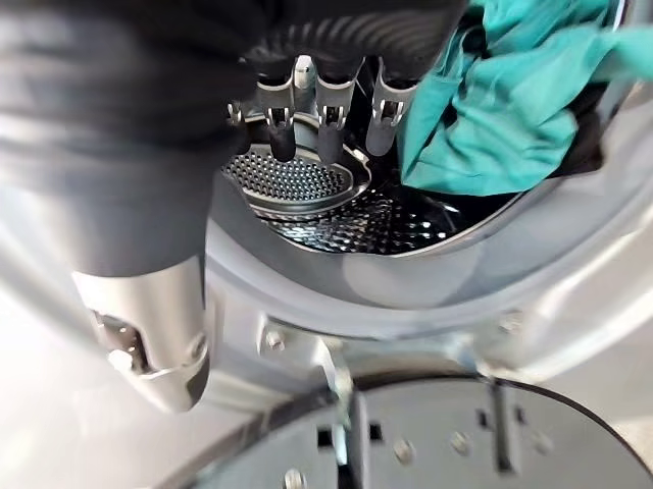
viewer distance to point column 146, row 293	6.9 cm.
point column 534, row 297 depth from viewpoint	23.3 cm.
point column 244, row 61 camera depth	5.8 cm.
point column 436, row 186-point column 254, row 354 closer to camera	Point column 254, row 354.
